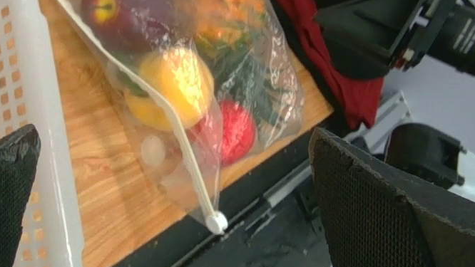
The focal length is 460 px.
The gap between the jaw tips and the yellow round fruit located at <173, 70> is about 24 centimetres.
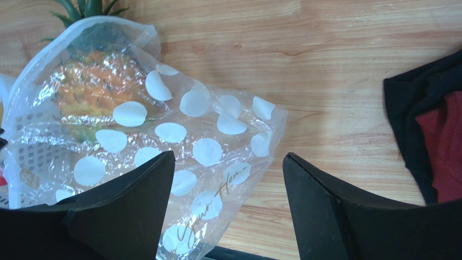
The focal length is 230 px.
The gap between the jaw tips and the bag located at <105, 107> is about 14 centimetres.
